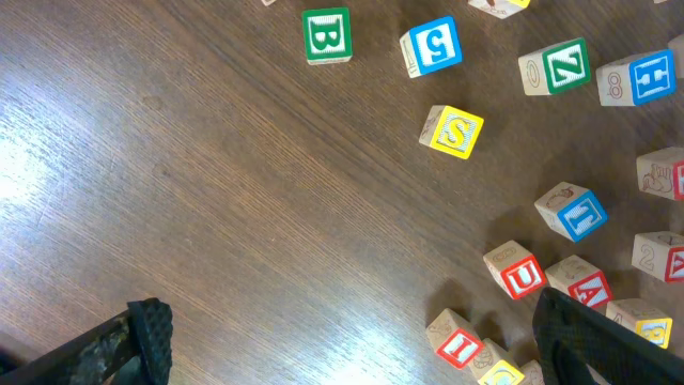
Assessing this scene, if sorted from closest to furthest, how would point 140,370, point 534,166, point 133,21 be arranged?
1. point 140,370
2. point 133,21
3. point 534,166

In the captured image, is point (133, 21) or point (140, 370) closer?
point (140, 370)

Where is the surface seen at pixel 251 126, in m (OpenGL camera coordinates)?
(-0.069, 0.050, -0.264)

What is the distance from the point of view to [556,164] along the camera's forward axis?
0.28 meters

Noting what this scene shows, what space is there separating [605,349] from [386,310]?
0.25 metres

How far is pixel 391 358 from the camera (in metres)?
0.32

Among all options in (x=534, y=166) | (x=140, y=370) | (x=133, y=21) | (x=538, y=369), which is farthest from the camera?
(x=538, y=369)

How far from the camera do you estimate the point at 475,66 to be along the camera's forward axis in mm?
260

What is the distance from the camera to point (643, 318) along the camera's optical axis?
0.29 metres

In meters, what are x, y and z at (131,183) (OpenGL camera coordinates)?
(-0.165, 0.007, -0.271)

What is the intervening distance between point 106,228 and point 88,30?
0.487 feet

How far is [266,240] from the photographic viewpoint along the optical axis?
28.7 cm

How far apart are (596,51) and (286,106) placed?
239mm

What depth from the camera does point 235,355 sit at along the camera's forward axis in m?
0.31

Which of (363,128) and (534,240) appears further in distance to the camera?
(534,240)

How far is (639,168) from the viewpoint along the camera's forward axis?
0.28 meters

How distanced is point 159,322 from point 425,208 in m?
0.23

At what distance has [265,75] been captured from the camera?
0.838 feet

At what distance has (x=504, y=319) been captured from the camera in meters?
0.32

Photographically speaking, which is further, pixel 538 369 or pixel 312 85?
pixel 538 369

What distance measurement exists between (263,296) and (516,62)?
278 millimetres

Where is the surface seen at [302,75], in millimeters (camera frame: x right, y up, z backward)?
(-29, 87, -257)

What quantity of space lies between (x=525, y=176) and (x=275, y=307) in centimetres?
23.8
